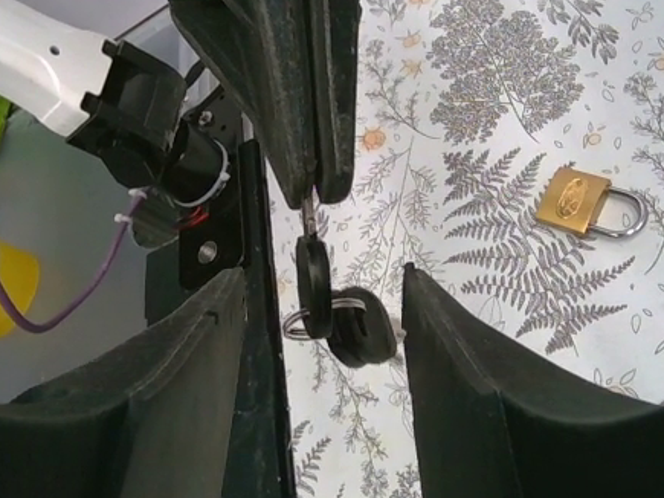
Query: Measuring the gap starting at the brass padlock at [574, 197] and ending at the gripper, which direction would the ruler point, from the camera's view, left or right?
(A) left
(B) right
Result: (A) left
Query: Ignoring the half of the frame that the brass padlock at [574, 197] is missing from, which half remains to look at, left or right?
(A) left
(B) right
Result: (B) right
